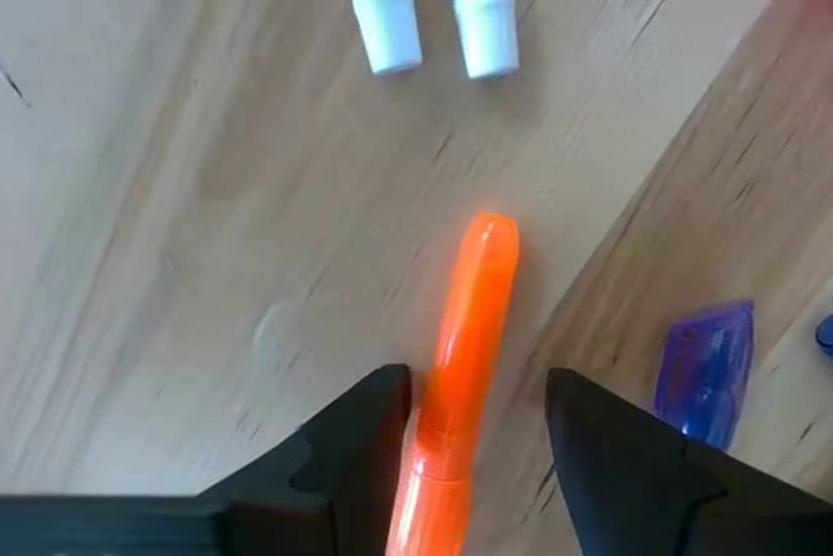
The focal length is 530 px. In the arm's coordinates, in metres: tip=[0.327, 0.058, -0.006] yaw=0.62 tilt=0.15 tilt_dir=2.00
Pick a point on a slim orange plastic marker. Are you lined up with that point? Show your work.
Slim orange plastic marker: pixel (467, 336)
Going straight down, the gripper lands at: (485, 394)
Error right in the image: about -0.005 m
Error up in the image: about 0.016 m
Image right, in the arm's axes = (cos(yaw), sin(yaw)) = (cos(0.62), sin(0.62)) = (0.814, 0.581)
Image up, in the arm's axes = (-sin(yaw), cos(yaw)) = (-0.581, 0.814)
Move = error right * image right + error up * image up = -0.005 * (0.814, 0.581) + 0.016 * (-0.581, 0.814) = (-0.013, 0.010) m
New position = tip + move = (0.327, 0.058) + (-0.013, 0.010) = (0.314, 0.068) m
Length of the move = sqrt((-0.013)^2 + 0.010^2) = 0.016 m
Lined up (within 0.02 m)? 0.016 < 0.02, so yes
